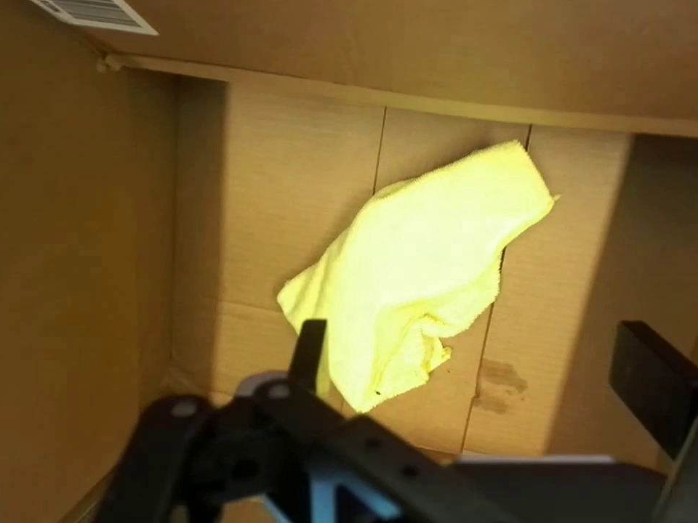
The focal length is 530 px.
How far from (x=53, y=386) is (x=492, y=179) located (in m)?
0.30

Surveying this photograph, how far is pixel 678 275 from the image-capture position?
421 millimetres

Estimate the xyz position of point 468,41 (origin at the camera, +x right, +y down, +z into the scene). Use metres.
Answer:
(0.050, -0.092, 0.221)

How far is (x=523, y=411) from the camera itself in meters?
0.48

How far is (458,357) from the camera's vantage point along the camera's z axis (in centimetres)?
47.1

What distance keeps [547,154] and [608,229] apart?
80 millimetres

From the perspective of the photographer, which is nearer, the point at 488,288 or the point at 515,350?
the point at 488,288

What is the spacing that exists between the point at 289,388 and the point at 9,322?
237 millimetres

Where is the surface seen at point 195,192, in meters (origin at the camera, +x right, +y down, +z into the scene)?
(-0.128, -0.058, 0.455)

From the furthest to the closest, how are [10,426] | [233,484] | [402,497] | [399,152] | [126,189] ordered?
1. [399,152]
2. [126,189]
3. [10,426]
4. [233,484]
5. [402,497]

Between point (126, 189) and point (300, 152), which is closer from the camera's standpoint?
point (126, 189)

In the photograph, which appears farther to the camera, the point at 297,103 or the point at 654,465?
the point at 654,465

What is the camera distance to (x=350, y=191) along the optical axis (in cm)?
43.4

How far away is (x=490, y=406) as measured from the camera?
480 millimetres

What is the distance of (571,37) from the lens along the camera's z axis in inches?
7.99

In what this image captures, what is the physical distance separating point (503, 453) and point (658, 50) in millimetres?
391

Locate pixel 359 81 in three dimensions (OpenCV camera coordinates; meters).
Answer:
(0.006, -0.099, 0.294)

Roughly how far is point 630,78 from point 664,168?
0.20 m

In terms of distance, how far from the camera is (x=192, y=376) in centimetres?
51.0

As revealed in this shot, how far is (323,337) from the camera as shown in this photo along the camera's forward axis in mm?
143

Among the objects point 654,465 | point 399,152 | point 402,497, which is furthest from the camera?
point 654,465

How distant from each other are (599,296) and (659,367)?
33.1cm

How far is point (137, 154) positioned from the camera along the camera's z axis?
384mm
